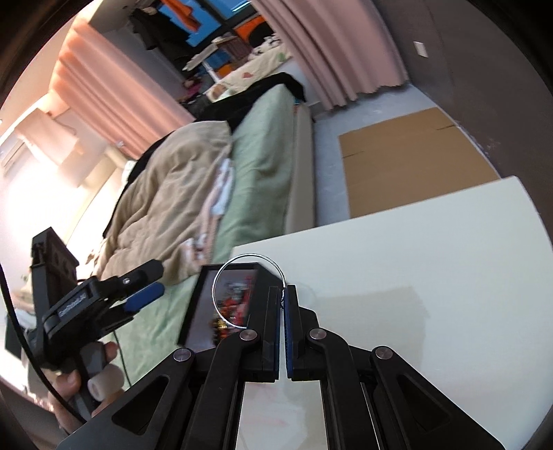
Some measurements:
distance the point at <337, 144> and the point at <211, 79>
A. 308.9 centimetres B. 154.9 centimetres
B
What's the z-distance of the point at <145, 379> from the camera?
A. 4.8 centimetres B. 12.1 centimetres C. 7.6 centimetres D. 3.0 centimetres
A
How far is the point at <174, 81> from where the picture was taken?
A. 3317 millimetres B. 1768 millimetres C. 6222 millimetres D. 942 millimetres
B
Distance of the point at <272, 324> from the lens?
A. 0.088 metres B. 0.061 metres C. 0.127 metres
A
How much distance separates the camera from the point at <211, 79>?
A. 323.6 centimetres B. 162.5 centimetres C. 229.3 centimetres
B
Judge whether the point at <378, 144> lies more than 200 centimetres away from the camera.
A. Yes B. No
B
